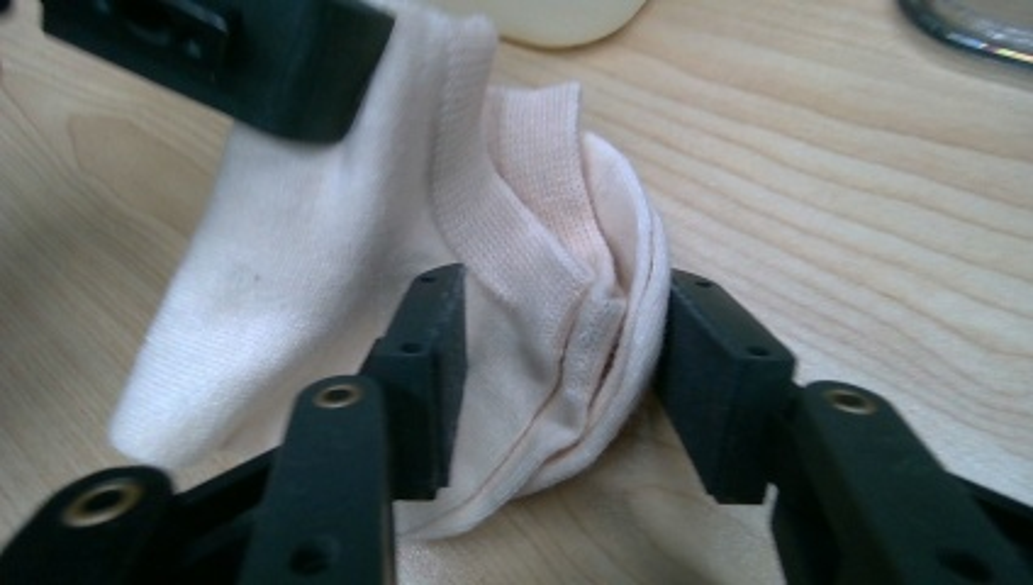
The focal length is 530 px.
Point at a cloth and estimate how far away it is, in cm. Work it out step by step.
Position in the image: (468, 176)
Endpoints: (212, 198), (646, 379)
Size in pixels = sqrt((646 - 212)^2 + (379 - 198)^2) = 470 px
Real size ≈ 7.7 cm
Depth = focal length * real size / size in pixels = 530 * 7.7 / 470 = 8.7 cm
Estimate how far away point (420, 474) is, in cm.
6.8
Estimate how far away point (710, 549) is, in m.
0.09
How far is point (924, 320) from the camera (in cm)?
10.8
